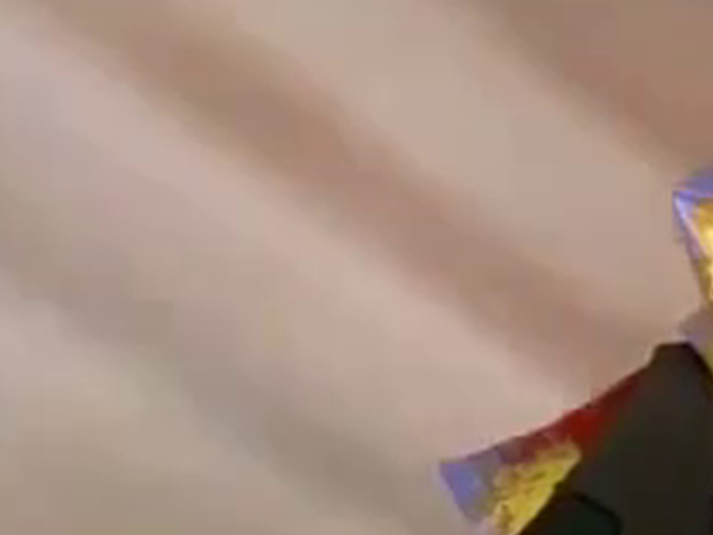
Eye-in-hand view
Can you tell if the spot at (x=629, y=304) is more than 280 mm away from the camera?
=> no
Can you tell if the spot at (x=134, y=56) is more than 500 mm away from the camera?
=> no
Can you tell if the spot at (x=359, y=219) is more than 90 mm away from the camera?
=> yes
